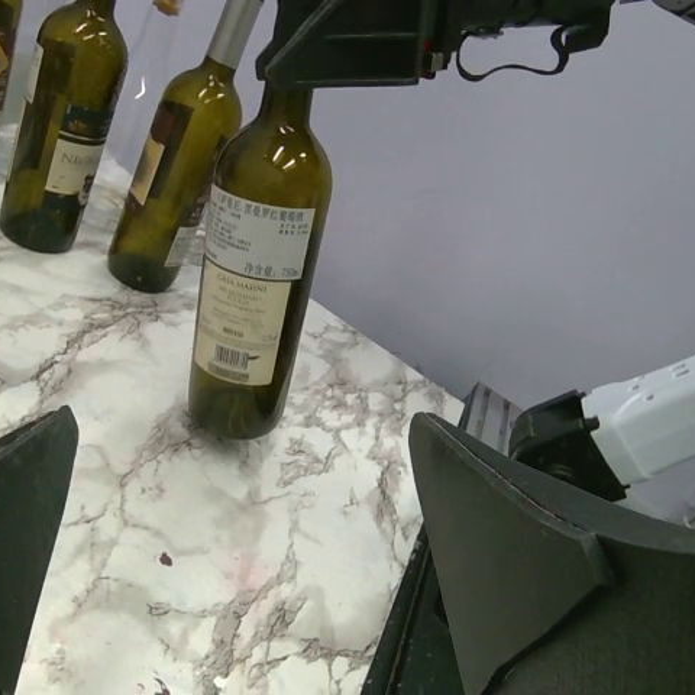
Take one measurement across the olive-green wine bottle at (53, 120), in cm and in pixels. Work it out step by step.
Real size: about 6.9 cm
Opposite edges: (24, 114), (106, 132)
Size in the image = sqrt((106 - 24)^2 + (132 - 114)^2) = 84 px
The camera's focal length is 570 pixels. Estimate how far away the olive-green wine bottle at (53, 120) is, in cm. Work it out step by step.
Distance from the camera = focal length * real size / size in the image = 570 * 6.9 / 84 = 46.8 cm
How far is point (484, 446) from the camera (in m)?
0.117
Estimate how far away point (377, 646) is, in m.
0.367
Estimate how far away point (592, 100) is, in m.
0.588
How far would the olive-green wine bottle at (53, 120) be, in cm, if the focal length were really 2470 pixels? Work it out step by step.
Distance from the camera = focal length * real size / size in the image = 2470 * 6.9 / 84 = 202.9 cm
